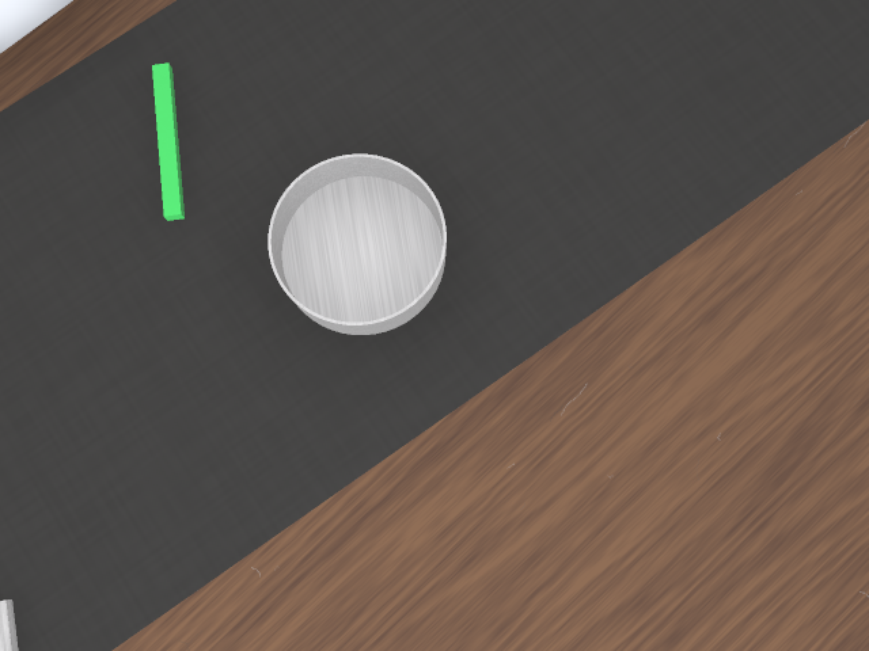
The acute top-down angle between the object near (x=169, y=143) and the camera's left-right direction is 82°.
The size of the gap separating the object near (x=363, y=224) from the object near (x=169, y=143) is 48 mm.
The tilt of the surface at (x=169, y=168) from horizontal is 1°.
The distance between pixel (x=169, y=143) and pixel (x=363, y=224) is 101 mm.
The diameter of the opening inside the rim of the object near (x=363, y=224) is 77 mm.
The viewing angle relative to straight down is 12°.
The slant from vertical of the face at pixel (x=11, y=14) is 10°.
